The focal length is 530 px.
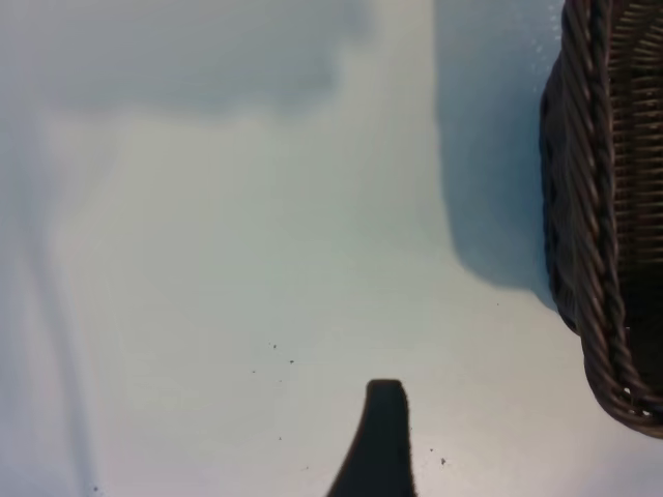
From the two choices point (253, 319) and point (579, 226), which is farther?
point (253, 319)

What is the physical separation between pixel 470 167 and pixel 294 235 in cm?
11.2

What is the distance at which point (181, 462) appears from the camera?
0.305 m

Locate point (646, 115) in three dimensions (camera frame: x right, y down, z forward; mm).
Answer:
(175, -67, 305)

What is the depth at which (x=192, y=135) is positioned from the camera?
30.5cm

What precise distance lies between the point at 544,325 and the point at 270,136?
0.199m

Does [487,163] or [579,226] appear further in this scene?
[487,163]

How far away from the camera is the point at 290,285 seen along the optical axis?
1.021 feet

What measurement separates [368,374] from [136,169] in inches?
7.01

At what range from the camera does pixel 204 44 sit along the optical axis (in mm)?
303

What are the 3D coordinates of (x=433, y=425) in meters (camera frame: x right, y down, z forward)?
(0.056, 0.112, 0.317)

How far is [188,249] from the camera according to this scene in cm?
30.6

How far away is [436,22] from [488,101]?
55 millimetres

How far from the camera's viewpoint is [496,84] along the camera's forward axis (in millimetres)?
319

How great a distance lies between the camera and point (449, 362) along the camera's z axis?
318mm

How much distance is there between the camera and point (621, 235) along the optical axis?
30.6cm

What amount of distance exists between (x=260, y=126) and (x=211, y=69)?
0.136ft

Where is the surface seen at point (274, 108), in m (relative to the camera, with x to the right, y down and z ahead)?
(-0.037, -0.072, 0.307)

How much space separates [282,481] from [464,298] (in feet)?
0.491

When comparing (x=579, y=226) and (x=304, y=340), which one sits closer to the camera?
(x=579, y=226)

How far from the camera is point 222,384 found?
30.8 cm
